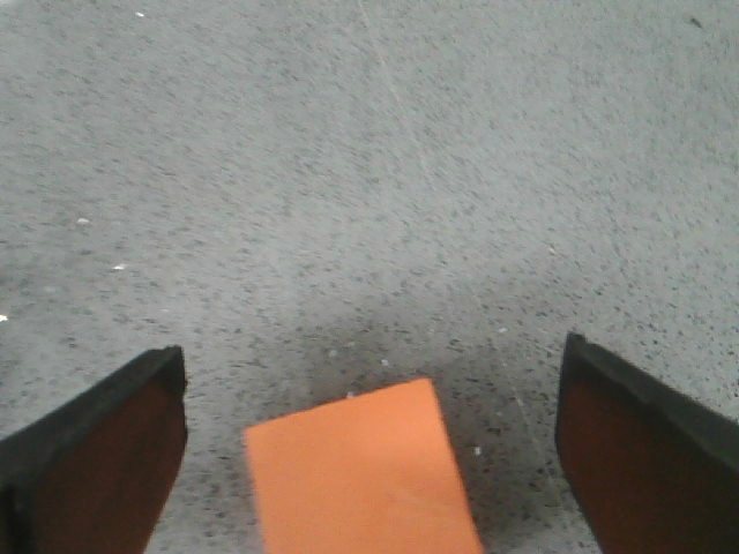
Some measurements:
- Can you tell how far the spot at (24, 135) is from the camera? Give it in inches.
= 12
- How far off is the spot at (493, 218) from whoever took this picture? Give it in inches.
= 11
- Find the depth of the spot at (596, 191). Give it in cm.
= 29
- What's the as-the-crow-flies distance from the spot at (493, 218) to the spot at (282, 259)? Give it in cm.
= 11
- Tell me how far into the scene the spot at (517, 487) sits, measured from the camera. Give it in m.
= 0.22
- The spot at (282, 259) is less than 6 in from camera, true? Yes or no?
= no
